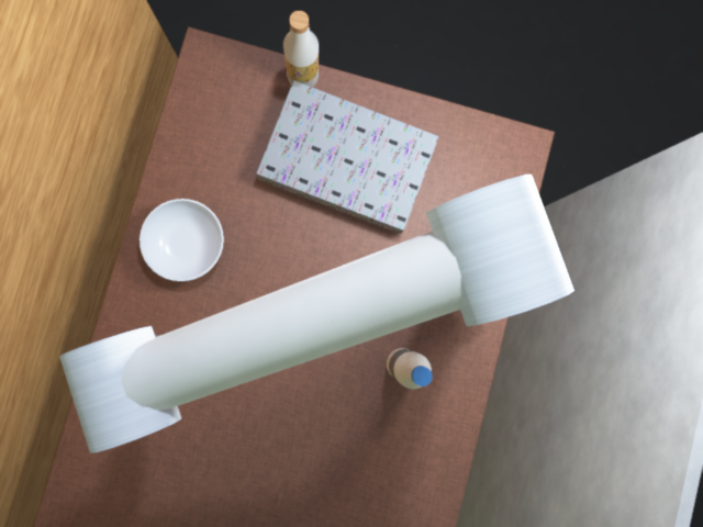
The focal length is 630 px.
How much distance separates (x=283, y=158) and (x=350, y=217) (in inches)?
6.65

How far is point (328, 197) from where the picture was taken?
1150 millimetres

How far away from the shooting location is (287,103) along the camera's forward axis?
1159 millimetres

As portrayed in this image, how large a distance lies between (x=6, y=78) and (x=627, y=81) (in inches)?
80.91

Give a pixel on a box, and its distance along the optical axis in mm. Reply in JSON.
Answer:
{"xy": [347, 157], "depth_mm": 1157}

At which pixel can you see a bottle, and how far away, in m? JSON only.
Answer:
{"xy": [301, 51], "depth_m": 1.056}

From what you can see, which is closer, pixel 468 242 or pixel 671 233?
pixel 468 242

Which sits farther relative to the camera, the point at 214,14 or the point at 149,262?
the point at 214,14

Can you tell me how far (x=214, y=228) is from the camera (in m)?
1.17

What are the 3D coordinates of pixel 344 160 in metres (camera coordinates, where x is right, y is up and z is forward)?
(-0.013, 0.188, 1.157)

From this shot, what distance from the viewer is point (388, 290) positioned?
508mm

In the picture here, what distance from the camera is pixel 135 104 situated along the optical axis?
1264mm

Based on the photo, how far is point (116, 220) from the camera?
1338 mm

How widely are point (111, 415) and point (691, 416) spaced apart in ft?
2.57

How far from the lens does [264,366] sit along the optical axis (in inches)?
21.83

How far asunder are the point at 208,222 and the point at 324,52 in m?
1.22

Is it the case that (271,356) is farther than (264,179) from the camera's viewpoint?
No

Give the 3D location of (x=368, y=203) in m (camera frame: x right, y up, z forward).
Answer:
(0.031, 0.109, 1.153)

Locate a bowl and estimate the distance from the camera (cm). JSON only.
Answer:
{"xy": [181, 239], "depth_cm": 117.9}

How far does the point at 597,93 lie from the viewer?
2225 millimetres
